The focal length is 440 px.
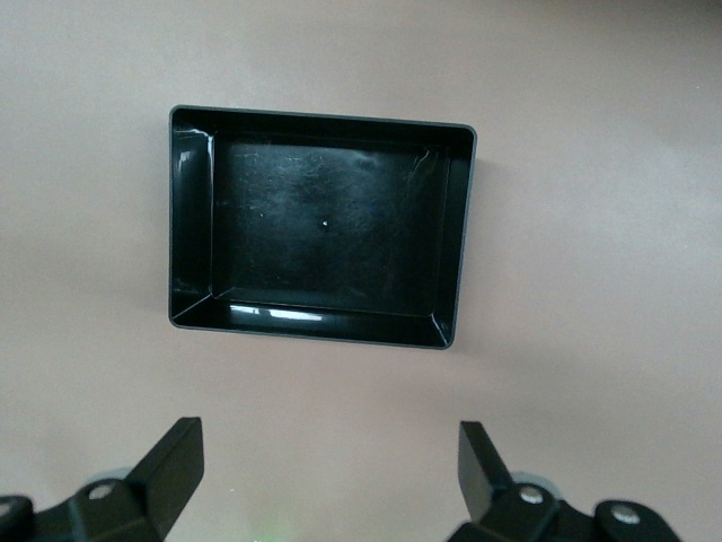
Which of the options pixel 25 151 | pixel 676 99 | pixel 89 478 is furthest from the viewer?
pixel 89 478

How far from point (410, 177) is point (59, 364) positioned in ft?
1.810

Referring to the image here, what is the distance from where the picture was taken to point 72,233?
58.1 cm

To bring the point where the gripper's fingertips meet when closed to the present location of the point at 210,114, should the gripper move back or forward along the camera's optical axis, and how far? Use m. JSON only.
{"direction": "forward", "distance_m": 0.310}

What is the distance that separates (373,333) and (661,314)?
0.384 meters

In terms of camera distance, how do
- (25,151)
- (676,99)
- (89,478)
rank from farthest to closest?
1. (89,478)
2. (25,151)
3. (676,99)

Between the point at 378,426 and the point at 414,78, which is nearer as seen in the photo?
the point at 414,78

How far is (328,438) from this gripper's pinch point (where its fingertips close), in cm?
48.6

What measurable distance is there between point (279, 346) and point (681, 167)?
0.567m

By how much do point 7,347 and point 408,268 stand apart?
573 mm

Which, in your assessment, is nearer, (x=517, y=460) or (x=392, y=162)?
(x=392, y=162)

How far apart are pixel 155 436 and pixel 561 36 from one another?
0.756m

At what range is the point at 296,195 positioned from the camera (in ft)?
1.850

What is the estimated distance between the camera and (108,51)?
0.543 meters

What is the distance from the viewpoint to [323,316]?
22.79 inches

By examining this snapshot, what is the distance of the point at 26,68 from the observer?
54.9 cm

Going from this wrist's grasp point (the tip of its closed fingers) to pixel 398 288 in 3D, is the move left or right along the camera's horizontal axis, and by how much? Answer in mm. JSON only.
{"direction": "right", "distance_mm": 57}

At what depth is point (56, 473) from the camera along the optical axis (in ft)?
2.093

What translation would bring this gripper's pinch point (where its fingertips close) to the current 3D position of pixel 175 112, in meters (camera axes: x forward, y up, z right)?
(0.302, 0.232, -0.191)

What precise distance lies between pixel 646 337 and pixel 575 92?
0.332 m

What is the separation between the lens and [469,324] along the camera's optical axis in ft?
1.914

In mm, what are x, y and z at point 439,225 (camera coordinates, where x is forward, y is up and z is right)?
(563, 61, 97)

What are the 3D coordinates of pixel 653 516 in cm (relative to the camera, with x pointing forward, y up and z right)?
(9.6, -5.4, 6.4)

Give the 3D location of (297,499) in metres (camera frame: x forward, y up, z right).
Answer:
(0.632, -0.330, -0.097)

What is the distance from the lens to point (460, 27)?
52.5 centimetres

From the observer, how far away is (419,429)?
1.997 feet
